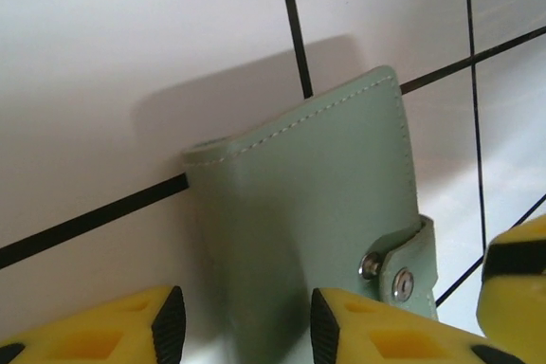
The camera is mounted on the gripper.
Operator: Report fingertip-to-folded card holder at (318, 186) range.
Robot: 3.5 cm.
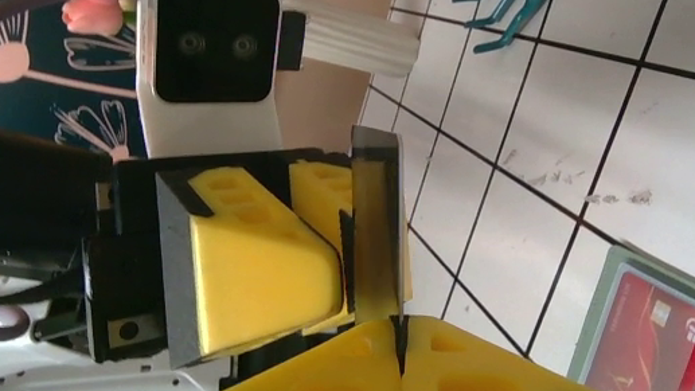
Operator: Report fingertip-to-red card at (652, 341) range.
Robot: 21.8 cm.
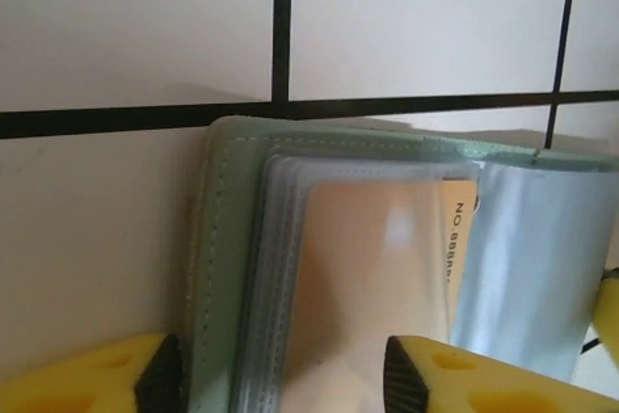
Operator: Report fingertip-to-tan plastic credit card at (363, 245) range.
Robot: 2.5 cm.
